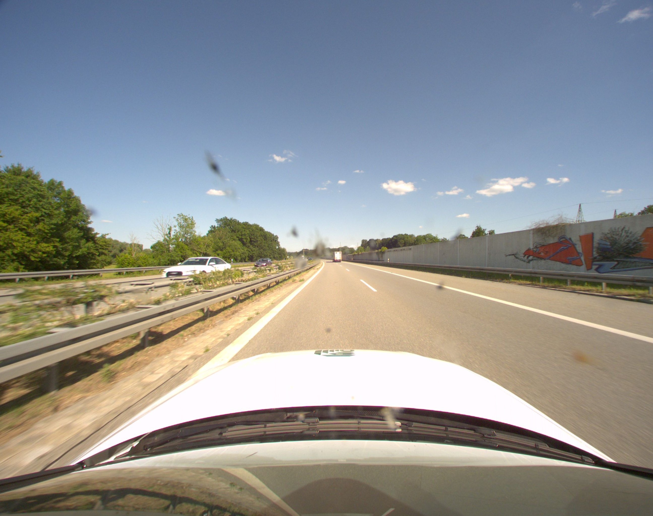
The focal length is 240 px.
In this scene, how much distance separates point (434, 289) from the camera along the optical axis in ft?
36.0

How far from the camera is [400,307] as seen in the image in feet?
24.2

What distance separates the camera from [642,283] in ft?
25.6

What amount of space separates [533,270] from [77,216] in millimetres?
51389

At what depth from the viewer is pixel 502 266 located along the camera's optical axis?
55.7 feet

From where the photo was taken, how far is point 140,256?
154 ft

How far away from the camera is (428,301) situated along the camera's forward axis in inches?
322

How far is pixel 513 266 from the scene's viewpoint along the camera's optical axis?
52.4 ft

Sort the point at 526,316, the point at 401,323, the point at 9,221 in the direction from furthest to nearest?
the point at 9,221
the point at 526,316
the point at 401,323

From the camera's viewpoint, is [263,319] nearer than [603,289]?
Yes

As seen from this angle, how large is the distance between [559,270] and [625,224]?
3369 mm

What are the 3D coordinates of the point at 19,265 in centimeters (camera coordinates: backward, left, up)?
(-2276, 2908, -79)

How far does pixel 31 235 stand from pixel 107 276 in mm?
17175

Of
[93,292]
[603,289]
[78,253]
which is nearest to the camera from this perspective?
[93,292]

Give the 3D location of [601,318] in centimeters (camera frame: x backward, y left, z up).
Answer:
(-563, -623, -141)

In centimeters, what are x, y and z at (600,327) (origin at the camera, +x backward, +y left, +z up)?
(-500, -552, -143)

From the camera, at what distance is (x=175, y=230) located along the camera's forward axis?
61813 mm

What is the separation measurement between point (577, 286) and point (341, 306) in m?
10.1

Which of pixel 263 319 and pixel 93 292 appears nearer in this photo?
pixel 93 292

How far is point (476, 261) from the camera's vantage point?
19.9 metres

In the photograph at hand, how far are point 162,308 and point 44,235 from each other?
1338 inches

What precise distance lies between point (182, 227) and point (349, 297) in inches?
2766

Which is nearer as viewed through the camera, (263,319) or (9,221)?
(263,319)
